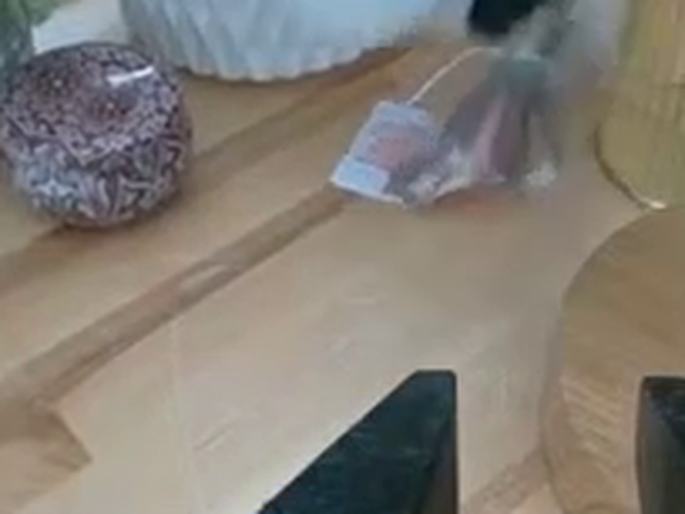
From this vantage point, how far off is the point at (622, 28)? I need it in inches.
Maybe 13.6 inches.
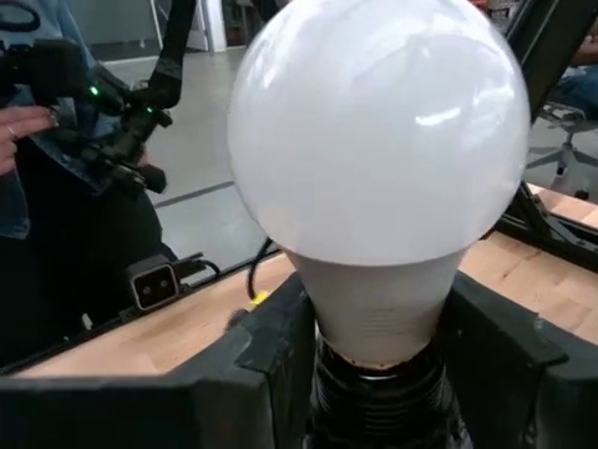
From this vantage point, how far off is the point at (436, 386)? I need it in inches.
Maybe 3.8 inches.
